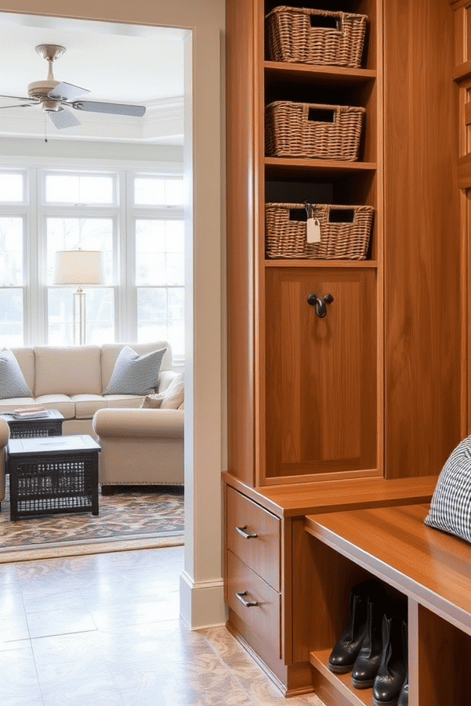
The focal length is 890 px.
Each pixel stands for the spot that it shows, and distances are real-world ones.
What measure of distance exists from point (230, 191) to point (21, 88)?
4.39 meters

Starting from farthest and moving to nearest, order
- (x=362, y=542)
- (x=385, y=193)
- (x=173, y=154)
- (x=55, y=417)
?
1. (x=173, y=154)
2. (x=55, y=417)
3. (x=385, y=193)
4. (x=362, y=542)

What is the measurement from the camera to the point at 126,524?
5129 millimetres

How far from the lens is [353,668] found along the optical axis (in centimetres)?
259

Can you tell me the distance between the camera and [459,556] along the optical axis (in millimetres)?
2319

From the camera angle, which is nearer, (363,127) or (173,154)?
(363,127)

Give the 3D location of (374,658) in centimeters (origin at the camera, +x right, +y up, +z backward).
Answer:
(39, -87, -252)

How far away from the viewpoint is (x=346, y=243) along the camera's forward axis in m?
3.08

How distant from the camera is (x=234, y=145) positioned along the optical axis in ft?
10.5

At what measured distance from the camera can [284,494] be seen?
2910mm

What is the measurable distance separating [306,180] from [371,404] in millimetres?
894

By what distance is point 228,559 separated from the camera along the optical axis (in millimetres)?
3317

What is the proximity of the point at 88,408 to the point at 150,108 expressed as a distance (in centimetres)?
265

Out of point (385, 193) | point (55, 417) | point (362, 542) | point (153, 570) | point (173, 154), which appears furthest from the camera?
point (173, 154)

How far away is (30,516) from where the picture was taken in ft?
17.7

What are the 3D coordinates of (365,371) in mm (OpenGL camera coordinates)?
(462, -65, -3119)

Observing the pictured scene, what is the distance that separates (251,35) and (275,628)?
194cm

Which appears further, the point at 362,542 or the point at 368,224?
the point at 368,224

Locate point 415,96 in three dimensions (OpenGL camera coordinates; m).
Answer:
(0.64, 0.91, -3.08)

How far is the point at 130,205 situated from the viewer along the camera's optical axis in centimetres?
827

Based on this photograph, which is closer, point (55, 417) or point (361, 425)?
point (361, 425)

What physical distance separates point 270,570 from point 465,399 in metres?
0.93

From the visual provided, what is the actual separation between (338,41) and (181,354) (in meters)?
5.81
